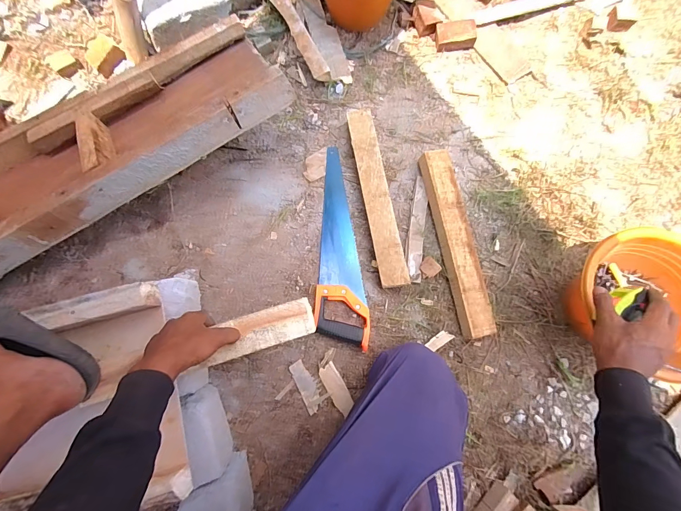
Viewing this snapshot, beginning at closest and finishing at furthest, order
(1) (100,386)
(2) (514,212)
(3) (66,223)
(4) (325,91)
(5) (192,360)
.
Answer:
(5) (192,360) → (1) (100,386) → (3) (66,223) → (2) (514,212) → (4) (325,91)

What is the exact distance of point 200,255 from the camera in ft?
2.287

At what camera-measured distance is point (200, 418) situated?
1.819 feet

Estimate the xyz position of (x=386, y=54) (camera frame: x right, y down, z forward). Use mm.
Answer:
(123, -537, 895)

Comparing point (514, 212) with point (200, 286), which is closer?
point (200, 286)

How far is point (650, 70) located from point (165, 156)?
3.928 feet

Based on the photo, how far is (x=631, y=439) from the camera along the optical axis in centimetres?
36.4

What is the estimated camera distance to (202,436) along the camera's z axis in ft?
1.807

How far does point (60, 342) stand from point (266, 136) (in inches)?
22.84

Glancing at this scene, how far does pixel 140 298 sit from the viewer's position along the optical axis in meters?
0.501

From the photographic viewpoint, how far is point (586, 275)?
0.595 m

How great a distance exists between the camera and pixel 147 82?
72.6 cm

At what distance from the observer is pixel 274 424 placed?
2.158 ft

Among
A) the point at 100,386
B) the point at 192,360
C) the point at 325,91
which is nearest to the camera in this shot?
the point at 192,360

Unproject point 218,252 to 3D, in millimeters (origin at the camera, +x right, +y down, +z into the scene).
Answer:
(-256, -6, 703)

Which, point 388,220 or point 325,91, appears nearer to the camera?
point 388,220

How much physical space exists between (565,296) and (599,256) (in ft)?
0.546

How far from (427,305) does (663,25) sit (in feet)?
3.409

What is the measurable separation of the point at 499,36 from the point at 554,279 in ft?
2.068

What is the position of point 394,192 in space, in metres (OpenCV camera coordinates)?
(0.128, -0.149, 0.793)

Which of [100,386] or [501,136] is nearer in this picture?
[100,386]

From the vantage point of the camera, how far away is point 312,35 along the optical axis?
89.6 centimetres

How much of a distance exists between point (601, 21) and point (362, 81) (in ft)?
2.199
